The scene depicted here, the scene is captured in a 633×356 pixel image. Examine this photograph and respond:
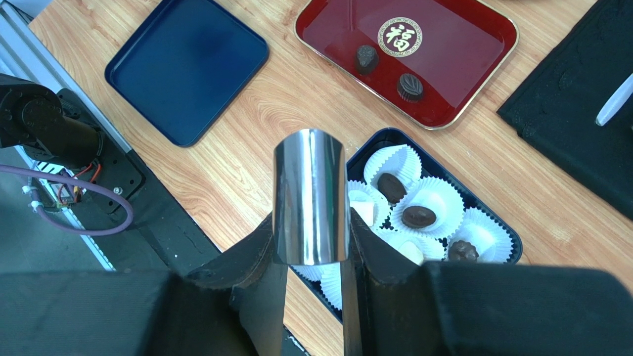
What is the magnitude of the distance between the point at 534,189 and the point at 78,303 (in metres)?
0.42

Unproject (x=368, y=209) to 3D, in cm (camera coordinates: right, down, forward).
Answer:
(6.4, 3.7, 36.1)

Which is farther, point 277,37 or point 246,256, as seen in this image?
point 277,37

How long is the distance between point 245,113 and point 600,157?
414 millimetres

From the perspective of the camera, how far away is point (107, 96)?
18.17 inches

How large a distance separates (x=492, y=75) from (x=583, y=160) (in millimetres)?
137

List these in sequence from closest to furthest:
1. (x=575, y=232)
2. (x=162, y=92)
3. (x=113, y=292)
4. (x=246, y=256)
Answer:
1. (x=113, y=292)
2. (x=246, y=256)
3. (x=575, y=232)
4. (x=162, y=92)

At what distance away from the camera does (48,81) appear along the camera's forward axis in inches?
18.90

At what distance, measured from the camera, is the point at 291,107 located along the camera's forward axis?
0.42 meters

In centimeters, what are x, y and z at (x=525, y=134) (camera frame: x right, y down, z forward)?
(24.0, -4.8, 35.6)

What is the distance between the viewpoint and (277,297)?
0.337 ft

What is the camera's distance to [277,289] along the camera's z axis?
103mm

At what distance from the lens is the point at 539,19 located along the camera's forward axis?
0.39m

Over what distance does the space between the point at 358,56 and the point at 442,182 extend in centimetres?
18.5

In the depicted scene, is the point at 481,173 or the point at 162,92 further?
the point at 162,92

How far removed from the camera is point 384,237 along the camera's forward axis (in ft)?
1.15

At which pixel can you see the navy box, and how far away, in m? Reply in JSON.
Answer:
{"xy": [517, 251], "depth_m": 0.303}

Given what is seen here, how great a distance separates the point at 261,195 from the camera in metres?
0.40
